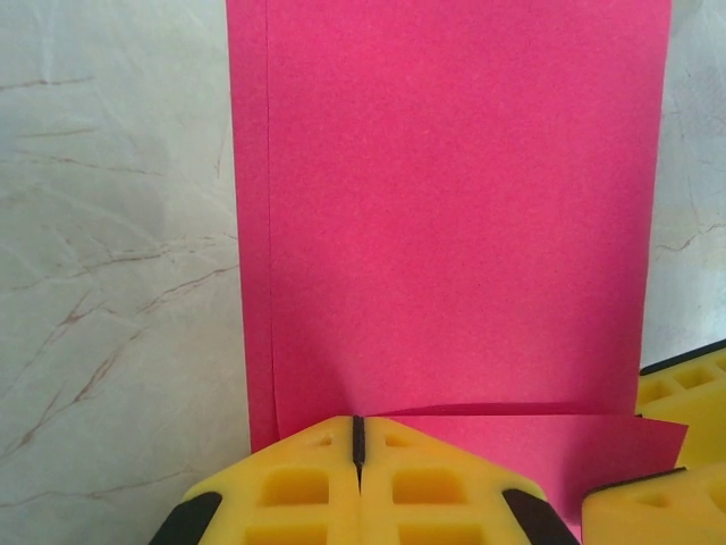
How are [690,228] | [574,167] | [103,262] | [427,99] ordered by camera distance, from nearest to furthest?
1. [103,262]
2. [427,99]
3. [574,167]
4. [690,228]

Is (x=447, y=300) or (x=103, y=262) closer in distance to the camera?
(x=103, y=262)

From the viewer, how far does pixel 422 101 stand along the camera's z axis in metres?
0.10

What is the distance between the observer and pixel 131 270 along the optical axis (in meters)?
0.07

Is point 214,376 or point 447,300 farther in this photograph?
point 447,300

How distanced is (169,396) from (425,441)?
4.5 centimetres

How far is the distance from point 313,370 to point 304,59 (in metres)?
0.06

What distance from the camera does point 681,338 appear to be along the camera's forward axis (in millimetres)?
178

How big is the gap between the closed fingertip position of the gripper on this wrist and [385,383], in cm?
1.3

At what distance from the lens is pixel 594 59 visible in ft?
0.40

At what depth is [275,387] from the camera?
8.4cm

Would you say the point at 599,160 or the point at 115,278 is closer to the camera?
the point at 115,278

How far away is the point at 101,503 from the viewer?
71 mm

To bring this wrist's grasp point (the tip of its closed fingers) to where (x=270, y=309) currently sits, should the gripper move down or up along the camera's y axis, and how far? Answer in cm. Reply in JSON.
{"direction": "up", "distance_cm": 2.9}

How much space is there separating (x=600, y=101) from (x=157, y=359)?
0.430 ft

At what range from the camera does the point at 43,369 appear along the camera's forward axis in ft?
0.21

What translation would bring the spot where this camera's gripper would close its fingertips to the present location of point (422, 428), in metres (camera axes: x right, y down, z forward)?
(0.015, 0.002, 0.013)

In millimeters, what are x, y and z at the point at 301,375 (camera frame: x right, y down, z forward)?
(-11, 20, 86)

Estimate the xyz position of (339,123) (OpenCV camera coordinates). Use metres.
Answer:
(-0.003, -0.029, 0.086)

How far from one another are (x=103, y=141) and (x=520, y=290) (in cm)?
9.9

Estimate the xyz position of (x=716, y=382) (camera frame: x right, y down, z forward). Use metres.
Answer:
(0.094, 0.028, 0.115)

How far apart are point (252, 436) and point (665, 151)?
0.16 metres

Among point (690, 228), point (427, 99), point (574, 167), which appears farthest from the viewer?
point (690, 228)

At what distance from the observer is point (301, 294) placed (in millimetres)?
84

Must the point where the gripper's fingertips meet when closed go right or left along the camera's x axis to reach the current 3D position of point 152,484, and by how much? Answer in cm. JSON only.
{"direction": "left", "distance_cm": 3.5}

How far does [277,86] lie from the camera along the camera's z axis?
0.08 m

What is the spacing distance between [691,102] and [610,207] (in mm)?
62
